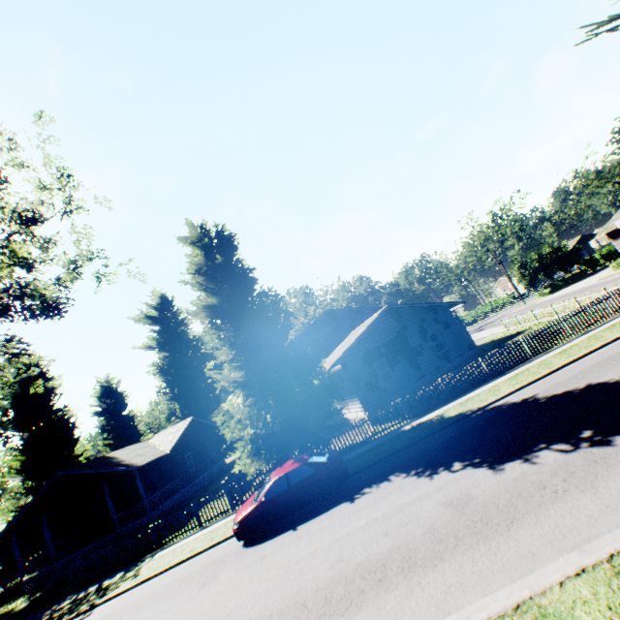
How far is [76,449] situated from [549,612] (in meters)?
42.7

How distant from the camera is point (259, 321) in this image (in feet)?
56.4

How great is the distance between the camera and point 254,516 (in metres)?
11.5

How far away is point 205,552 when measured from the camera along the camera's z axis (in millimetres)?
12742

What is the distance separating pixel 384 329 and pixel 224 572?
16.2 metres

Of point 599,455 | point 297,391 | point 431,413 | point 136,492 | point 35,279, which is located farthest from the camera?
point 136,492

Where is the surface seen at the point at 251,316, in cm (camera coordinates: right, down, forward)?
(-329, 35, 1741)

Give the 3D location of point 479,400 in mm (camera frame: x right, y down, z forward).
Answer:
(7656, 4102, 14039)

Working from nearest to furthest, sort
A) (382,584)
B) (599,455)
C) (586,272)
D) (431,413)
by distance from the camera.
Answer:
(382,584), (599,455), (431,413), (586,272)

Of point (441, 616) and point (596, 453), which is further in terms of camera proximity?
point (596, 453)

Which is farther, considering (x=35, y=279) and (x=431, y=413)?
(x=431, y=413)

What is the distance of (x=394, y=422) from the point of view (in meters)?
16.6

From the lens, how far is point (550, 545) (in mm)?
5164

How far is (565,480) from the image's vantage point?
647cm

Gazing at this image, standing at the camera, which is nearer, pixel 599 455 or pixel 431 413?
pixel 599 455

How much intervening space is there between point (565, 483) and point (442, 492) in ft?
9.54

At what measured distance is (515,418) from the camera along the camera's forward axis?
417 inches

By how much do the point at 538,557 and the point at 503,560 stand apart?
1.81 feet

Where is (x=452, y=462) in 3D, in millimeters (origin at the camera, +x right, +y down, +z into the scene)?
(4473, 4776, 9703)

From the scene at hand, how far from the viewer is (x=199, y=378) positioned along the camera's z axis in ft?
135

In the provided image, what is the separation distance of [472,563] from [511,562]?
0.69m

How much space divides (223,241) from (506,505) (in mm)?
17153

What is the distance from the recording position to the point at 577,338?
15938 mm
